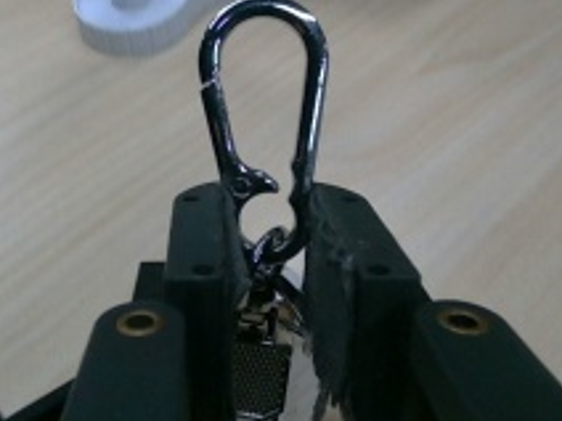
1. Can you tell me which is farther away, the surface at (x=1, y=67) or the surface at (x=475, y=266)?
surface at (x=1, y=67)
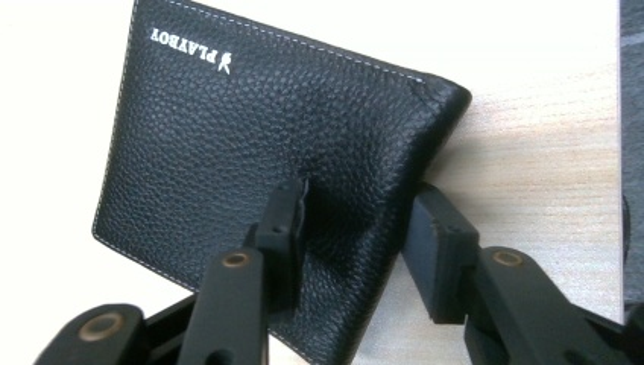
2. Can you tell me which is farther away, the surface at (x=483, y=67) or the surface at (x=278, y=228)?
surface at (x=483, y=67)
